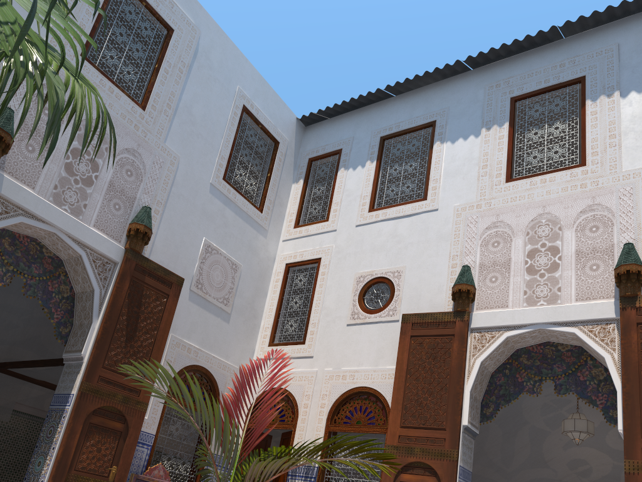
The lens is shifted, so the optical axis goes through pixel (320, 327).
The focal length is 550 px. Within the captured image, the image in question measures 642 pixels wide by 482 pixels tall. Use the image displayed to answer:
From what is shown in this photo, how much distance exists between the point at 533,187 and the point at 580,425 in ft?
7.06

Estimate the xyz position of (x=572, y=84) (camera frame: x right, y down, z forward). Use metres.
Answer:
(2.23, -2.16, 4.87)

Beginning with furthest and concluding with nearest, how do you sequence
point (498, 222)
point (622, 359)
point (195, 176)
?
point (195, 176), point (498, 222), point (622, 359)

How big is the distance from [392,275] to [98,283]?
8.33 feet

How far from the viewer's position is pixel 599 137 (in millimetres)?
4486

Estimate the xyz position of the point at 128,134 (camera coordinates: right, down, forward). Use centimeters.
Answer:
(-161, -162, 459)

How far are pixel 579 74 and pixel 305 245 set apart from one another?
299cm

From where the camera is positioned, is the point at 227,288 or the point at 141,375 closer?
the point at 141,375

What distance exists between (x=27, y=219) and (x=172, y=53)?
224cm

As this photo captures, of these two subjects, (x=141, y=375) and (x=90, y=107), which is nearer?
(x=90, y=107)

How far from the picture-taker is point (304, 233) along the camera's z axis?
6.01m

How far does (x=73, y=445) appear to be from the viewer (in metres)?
3.92

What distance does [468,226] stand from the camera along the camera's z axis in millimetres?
4853

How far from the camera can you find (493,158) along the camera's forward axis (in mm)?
4991

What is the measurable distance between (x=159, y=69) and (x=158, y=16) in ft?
1.64

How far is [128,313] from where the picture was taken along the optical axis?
4.38 m

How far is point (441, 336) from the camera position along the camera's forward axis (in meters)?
4.49

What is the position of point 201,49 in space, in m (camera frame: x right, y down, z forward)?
(-1.17, -2.72, 5.38)

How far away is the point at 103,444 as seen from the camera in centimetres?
411

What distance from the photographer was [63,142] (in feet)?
13.5

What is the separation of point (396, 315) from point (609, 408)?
1.83 meters

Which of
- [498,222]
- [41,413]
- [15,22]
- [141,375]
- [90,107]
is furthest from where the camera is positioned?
[41,413]
